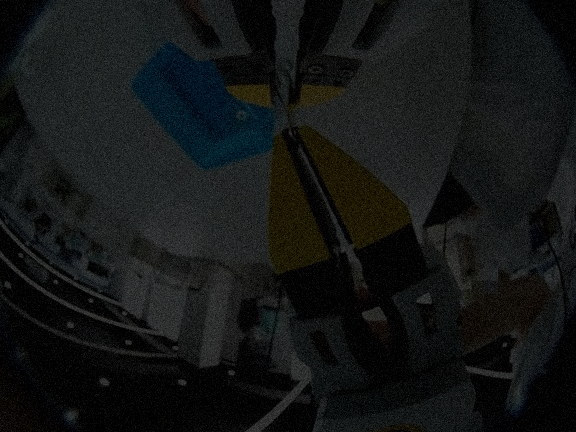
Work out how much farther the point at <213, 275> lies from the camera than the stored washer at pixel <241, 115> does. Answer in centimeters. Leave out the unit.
290.6

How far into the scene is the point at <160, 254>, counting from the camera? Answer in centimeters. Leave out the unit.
216.4

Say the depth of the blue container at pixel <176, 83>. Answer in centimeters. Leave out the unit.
19.2

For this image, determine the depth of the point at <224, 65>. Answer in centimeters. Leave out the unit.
5.8

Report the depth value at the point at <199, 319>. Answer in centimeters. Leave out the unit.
286.5

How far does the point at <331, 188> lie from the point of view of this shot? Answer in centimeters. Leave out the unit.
7.2

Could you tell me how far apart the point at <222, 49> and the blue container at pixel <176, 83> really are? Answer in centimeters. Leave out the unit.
23.5

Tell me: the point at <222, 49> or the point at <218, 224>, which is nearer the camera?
point at <222, 49>

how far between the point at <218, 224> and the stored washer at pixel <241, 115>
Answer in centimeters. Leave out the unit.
38.5

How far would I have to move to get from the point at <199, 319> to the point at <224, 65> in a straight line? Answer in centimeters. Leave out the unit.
373.1

